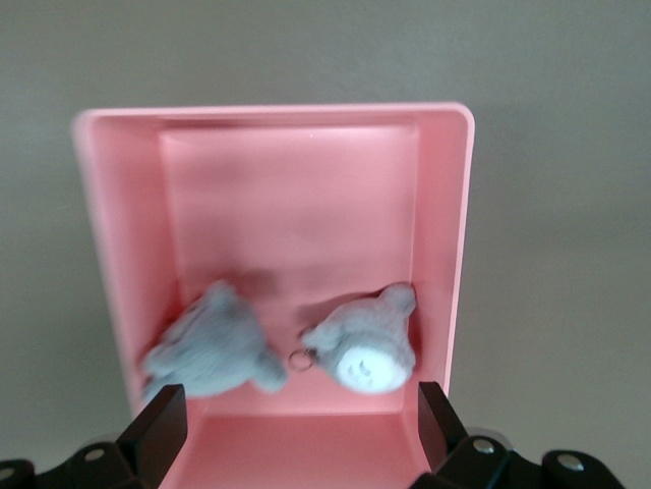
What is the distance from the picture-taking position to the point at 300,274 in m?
0.371

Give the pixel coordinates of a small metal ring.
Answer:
(303, 359)

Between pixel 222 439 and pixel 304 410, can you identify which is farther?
pixel 304 410

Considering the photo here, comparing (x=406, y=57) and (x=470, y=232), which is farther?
(x=470, y=232)

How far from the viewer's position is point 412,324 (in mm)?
374

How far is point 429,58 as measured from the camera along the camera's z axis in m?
0.310

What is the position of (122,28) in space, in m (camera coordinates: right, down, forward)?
(-0.159, -0.169, 0.302)

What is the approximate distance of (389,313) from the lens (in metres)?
0.343

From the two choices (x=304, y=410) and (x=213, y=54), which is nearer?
(x=213, y=54)

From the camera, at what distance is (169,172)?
34.0cm

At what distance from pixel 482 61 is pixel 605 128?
0.398ft

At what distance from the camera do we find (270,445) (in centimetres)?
38.7

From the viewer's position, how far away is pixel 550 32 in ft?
0.999

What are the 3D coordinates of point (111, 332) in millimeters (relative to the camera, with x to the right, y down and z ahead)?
(-215, 86, 387)

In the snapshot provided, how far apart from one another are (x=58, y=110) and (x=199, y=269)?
0.573 ft

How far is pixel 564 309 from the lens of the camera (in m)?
0.381

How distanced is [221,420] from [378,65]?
37.7 centimetres

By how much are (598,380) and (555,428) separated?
0.071 meters
